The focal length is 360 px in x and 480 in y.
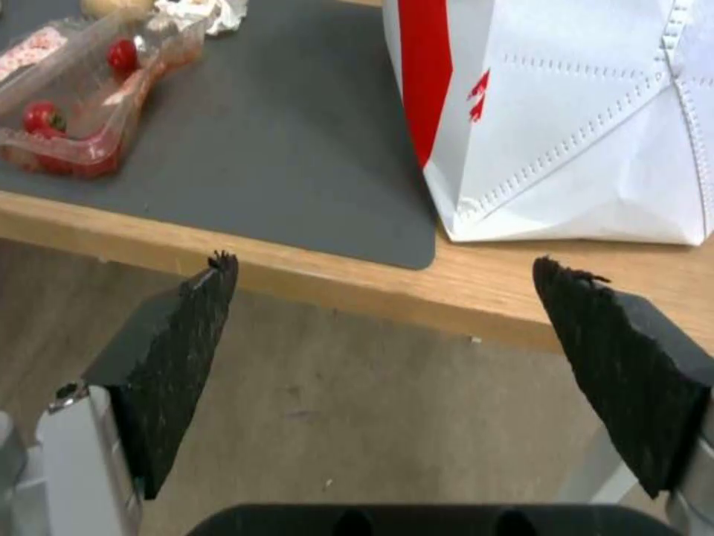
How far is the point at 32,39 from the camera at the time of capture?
0.346 m

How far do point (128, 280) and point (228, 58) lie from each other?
100.8 centimetres

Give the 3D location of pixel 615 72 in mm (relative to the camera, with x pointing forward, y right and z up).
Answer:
(207, 149, 85)

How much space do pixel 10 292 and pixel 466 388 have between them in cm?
141.7

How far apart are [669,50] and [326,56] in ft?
1.072

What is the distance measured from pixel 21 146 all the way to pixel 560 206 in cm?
38.7

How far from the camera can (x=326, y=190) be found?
297mm

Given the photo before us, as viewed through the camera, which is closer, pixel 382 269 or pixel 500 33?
pixel 500 33

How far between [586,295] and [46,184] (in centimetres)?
35.6

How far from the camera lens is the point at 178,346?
0.089 m

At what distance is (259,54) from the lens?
41.5 cm

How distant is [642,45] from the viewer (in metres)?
0.200

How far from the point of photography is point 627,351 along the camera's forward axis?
3.40 inches

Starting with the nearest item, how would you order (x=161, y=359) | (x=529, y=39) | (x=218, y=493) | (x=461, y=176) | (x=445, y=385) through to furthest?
1. (x=161, y=359)
2. (x=529, y=39)
3. (x=461, y=176)
4. (x=218, y=493)
5. (x=445, y=385)

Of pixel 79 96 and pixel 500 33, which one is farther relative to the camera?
pixel 79 96

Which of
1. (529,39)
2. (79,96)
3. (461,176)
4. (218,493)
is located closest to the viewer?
(529,39)

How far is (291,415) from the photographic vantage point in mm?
969

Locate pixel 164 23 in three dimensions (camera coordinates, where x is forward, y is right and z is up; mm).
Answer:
(424, -230, 218)

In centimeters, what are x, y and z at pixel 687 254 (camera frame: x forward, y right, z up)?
(29.3, 27.0, 0.9)

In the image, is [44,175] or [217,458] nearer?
[44,175]

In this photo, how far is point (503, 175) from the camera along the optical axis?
0.805ft

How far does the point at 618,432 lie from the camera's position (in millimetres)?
88

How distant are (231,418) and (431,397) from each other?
55.2cm
